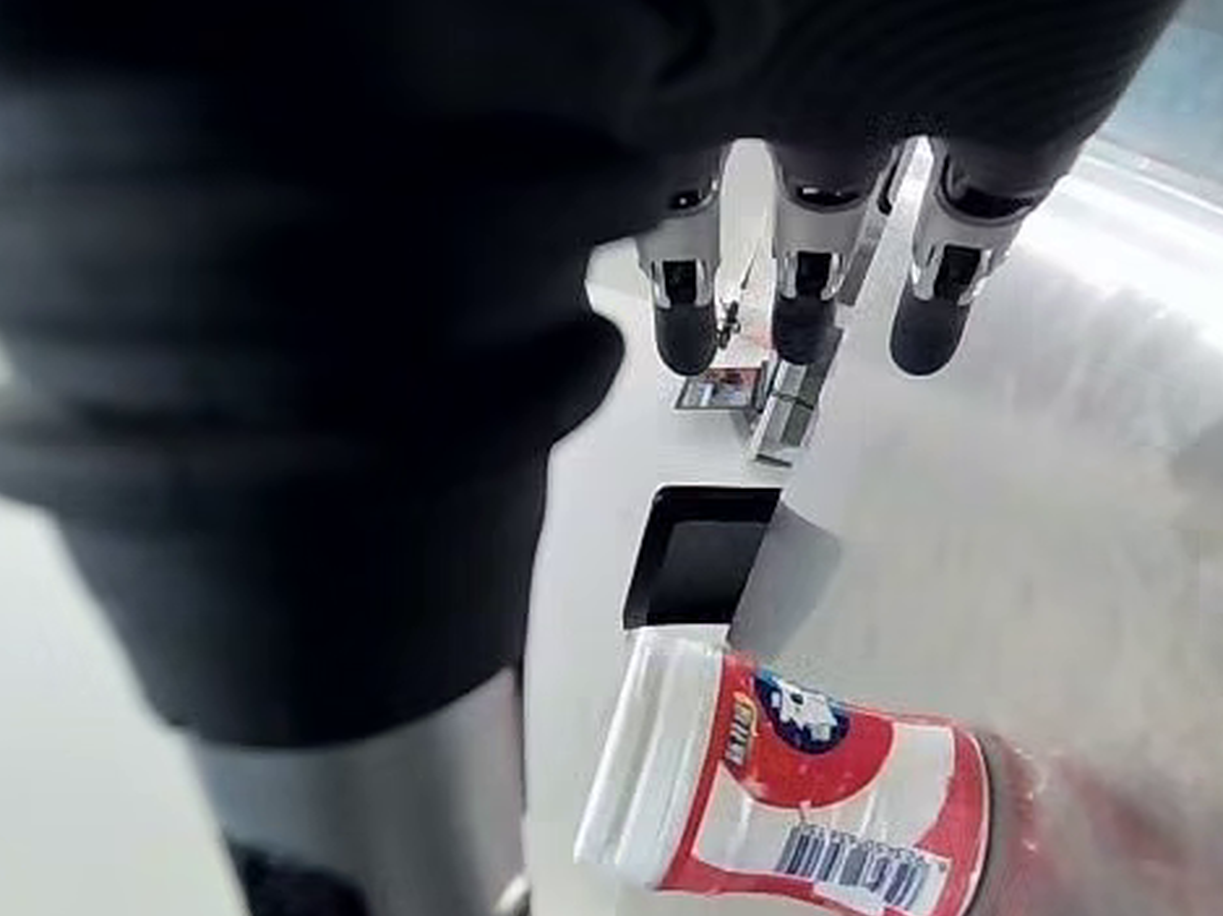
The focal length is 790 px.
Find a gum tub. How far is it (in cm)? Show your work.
Location: (801, 805)
Edge pixels: (769, 895), (828, 695)
Size in pixels = sqrt((828 - 769)^2 + (895 - 695)^2) = 209 px
Physical size ≈ 5.5 cm
Depth = focal length * physical size / size in pixels = 790 * 5.5 / 209 = 20.8 cm
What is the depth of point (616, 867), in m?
0.19
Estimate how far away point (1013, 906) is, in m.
0.22
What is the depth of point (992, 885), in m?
0.23
